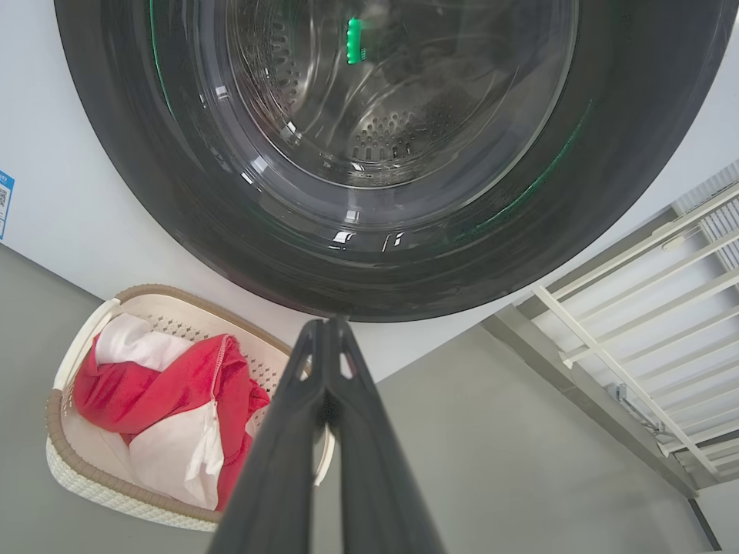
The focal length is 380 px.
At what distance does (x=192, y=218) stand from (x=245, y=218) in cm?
5.7

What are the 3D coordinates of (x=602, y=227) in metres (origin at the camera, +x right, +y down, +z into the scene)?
(0.203, -0.043, 0.351)

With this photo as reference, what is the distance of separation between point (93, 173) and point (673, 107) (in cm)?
51.8

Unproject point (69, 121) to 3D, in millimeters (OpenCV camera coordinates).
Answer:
(-288, -152, 331)

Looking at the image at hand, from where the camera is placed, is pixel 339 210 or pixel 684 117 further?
pixel 339 210

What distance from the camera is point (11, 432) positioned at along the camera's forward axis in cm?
34.4

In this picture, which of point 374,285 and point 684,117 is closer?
point 684,117

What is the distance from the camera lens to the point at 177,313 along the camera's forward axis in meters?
0.448

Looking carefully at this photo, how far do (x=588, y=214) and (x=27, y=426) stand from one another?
61.4 centimetres

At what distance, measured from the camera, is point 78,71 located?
28.3 cm

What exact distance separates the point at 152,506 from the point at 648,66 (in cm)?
57.0

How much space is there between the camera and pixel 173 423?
1.296 feet

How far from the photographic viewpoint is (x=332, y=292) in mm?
439

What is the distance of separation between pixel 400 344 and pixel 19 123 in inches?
19.10

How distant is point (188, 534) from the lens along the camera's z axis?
1.396 ft

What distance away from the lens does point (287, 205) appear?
0.422m

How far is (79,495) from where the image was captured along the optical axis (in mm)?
362

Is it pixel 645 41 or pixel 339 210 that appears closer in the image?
pixel 645 41

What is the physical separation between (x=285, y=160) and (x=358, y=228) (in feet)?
0.361

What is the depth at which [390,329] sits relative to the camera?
491mm

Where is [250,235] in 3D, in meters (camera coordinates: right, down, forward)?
(-0.133, -0.047, 0.414)
